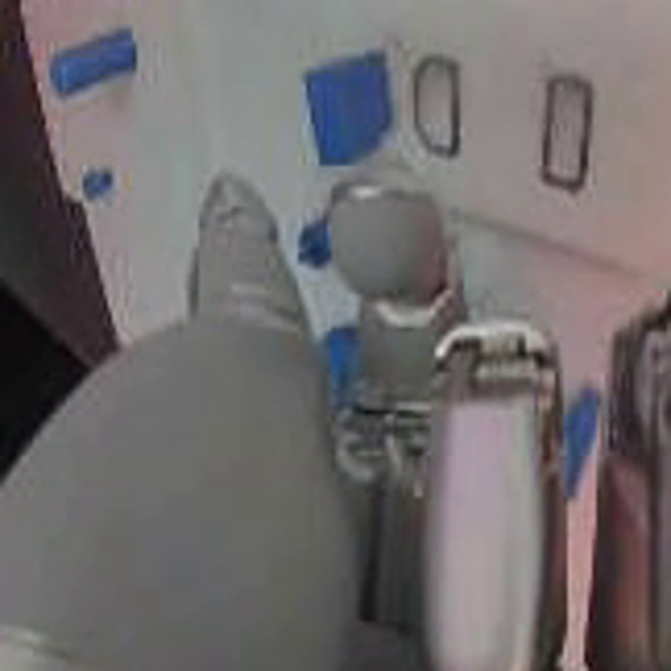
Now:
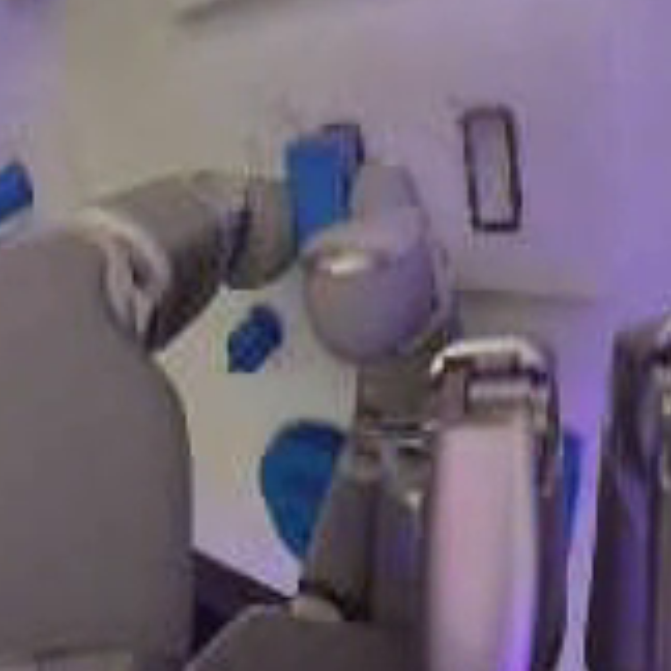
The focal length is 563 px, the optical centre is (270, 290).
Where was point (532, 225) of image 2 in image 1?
[592, 190]
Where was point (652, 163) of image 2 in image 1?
out of view
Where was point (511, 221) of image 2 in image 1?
[576, 181]
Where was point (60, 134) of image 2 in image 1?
[173, 11]
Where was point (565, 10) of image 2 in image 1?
[652, 13]
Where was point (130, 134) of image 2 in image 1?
[243, 25]
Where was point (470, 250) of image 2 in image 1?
[533, 199]
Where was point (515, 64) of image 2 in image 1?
[602, 47]
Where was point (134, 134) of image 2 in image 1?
[247, 26]
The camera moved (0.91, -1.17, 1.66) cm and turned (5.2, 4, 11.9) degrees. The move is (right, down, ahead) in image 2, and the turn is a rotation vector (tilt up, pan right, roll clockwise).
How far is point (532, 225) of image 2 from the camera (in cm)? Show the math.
Match in image 1: (592, 190)
Lens distortion: too large to triangulate
Estimated depth ≈ 11.5 cm
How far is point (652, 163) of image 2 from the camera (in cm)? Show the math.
Match in image 1: out of view, so can't triangulate
Estimated depth ≈ 9.9 cm
